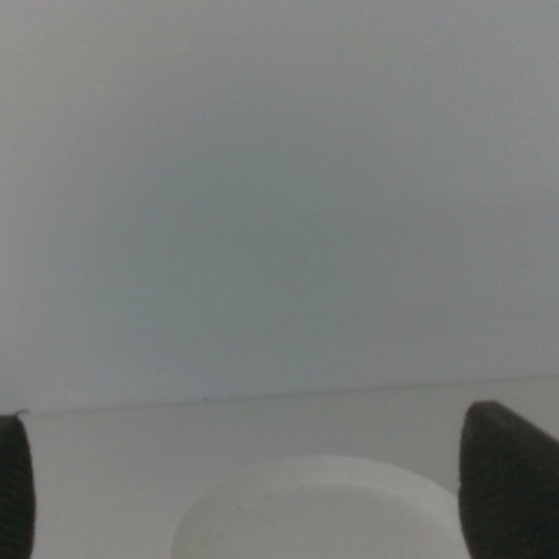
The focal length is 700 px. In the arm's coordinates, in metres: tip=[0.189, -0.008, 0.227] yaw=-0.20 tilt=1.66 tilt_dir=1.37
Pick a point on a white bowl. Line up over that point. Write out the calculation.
White bowl: at (325, 513)
Going straight down, the gripper lands: below the picture
Error right in the picture ≈ 0.049 m
Error up in the picture ≈ 0.302 m
Picture right, in the arm's axes = (cos(yaw), sin(yaw)) = (cos(-0.20), sin(-0.20)) = (0.980, -0.199)
Picture up, in the arm's axes = (-sin(yaw), cos(yaw)) = (0.199, 0.980)
Move = error right × picture right + error up × picture up = 0.049 × (0.980, -0.199) + 0.302 × (0.199, 0.980) = (0.108, 0.286) m
Goal = tip + move = (0.189, -0.008) + (0.108, 0.286) = (0.297, 0.278) m
Distance to move = √(0.108² + 0.286²) = 0.306 m
Lined up to begin with (within 0.02 m)? 0.306 ≥ 0.02, so no
